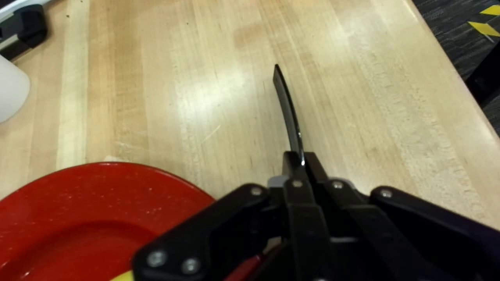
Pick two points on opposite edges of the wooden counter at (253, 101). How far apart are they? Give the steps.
Physical span ≈ 35.2 cm
Edges: (31, 88), (485, 116)
Span in the image = √((485 − 31)² + (116 − 88)²) = 455 px
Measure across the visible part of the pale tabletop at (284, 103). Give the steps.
Physical span ≈ 35.2 cm
Edges: (31, 88), (484, 116)
Span in the image = √((484 − 31)² + (116 − 88)²) = 454 px
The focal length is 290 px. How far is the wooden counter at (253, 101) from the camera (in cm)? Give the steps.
Distance = focal length × physical span / span in the image = 290 × 35.2 / 455 = 22.4 cm
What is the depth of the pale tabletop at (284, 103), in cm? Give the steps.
Distance = focal length × physical span / span in the image = 290 × 35.2 / 454 = 22.5 cm
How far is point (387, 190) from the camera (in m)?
0.121
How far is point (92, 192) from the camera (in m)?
0.180
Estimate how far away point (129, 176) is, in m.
0.178
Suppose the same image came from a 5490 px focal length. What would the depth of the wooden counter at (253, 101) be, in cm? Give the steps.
Distance = focal length × physical span / span in the image = 5490 × 35.2 / 455 = 424.7 cm
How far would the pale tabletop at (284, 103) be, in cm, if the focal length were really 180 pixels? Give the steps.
Distance = focal length × physical span / span in the image = 180 × 35.2 / 454 = 14.0 cm
